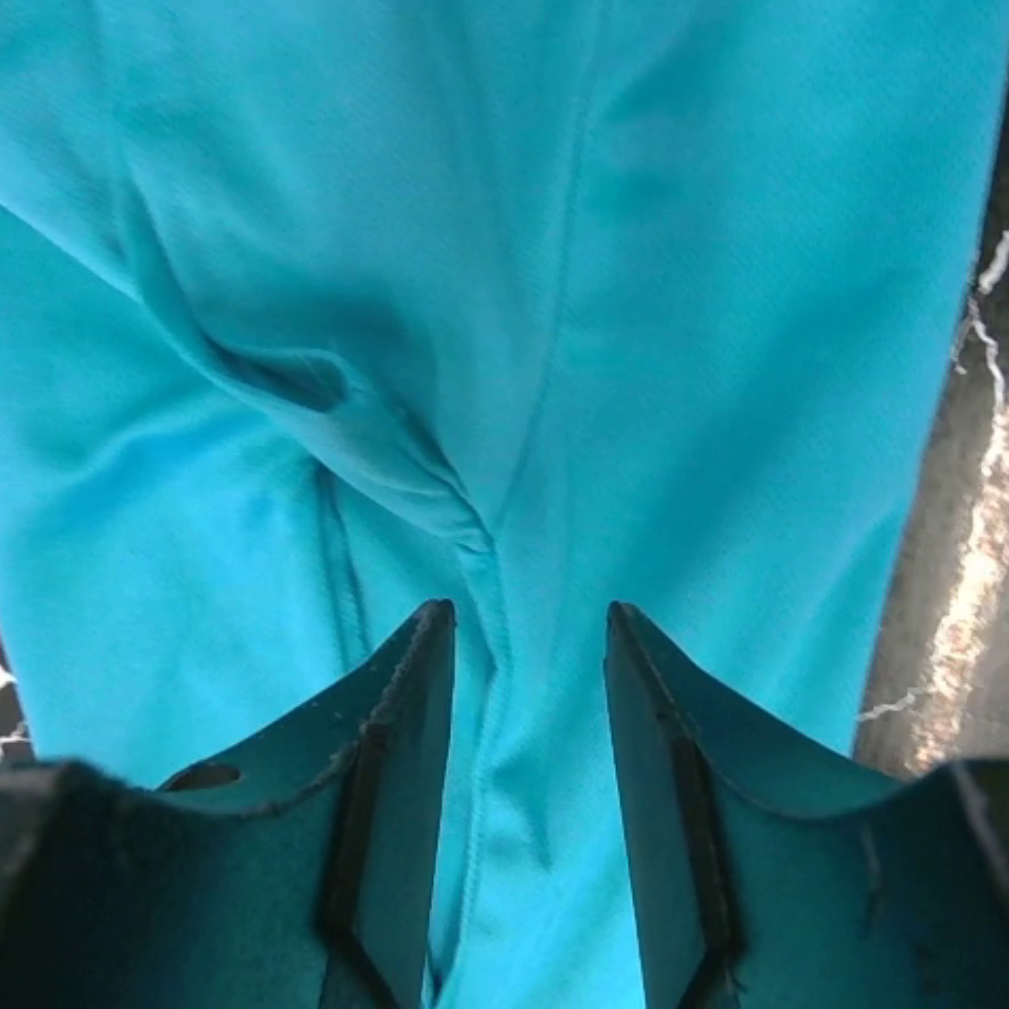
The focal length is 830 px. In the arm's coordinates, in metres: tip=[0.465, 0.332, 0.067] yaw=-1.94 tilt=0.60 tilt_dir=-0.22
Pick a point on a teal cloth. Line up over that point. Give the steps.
Teal cloth: pixel (538, 309)
Going straight down, the gripper lands at: (544, 549)
Error right in the picture ~ -0.001 m
Error up in the picture ~ 0.052 m
Picture right, in the arm's axes = (cos(yaw), sin(yaw)) = (cos(-1.94), sin(-1.94)) = (-0.361, -0.933)
Picture up, in the arm's axes = (-sin(yaw), cos(yaw)) = (0.933, -0.361)
Move = error right * picture right + error up * picture up = -0.001 * (-0.361, -0.933) + 0.052 * (0.933, -0.361) = (0.049, -0.018) m
Target = tip + move = (0.465, 0.332) + (0.049, -0.018) = (0.514, 0.314) m
Length of the move = sqrt(0.049**2 + (-0.018)**2) = 0.052 m
Lined up before moving (within 0.02 m)? 0.052 >= 0.02, so no
